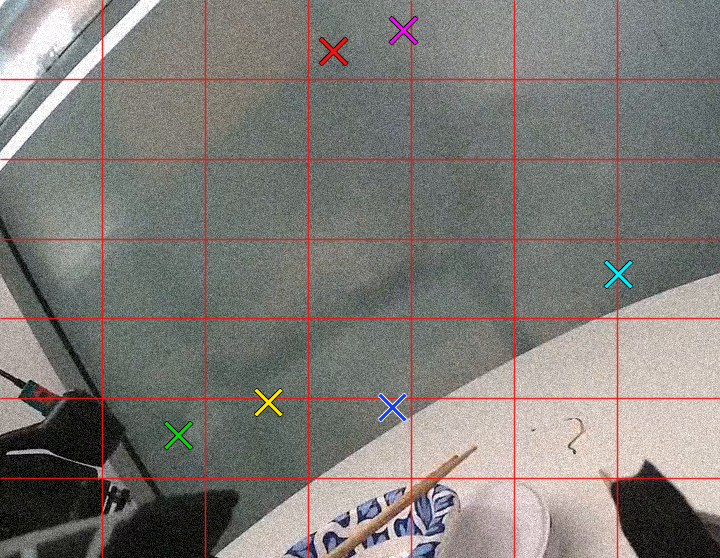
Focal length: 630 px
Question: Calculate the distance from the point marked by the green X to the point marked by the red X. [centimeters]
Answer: roughly 87.5 centimeters

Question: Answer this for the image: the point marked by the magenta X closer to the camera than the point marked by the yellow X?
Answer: yes

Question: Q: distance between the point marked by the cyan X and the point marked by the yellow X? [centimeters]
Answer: roughly 73.6 centimeters

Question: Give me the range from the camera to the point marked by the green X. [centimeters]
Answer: roughly 139.5 centimeters

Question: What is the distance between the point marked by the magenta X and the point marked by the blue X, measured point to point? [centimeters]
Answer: roughly 67.8 centimeters

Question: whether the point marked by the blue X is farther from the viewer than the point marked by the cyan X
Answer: yes

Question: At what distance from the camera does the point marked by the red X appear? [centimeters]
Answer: roughly 111.1 centimeters

